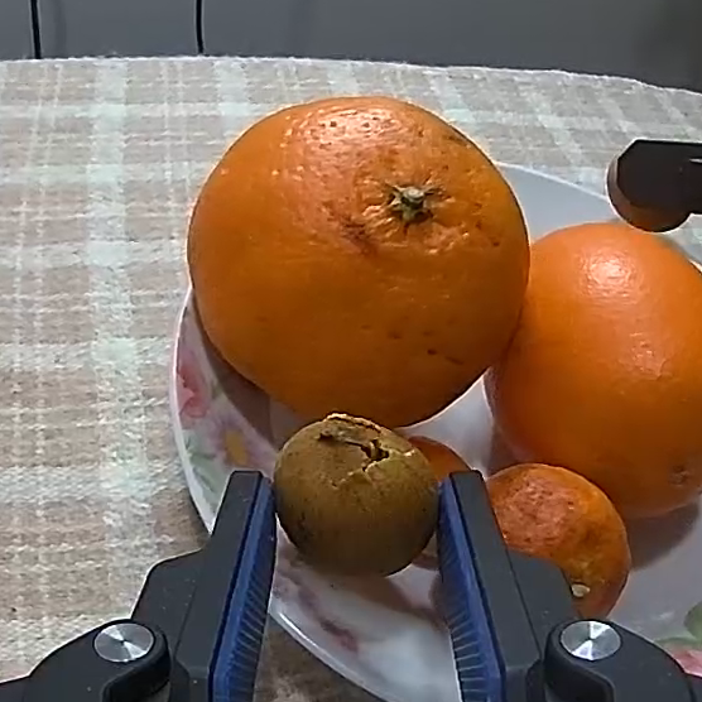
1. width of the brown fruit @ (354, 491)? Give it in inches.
1 inch.
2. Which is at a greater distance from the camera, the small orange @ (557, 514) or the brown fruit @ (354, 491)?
The small orange.
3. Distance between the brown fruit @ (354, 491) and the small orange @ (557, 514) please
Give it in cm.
5 centimetres.
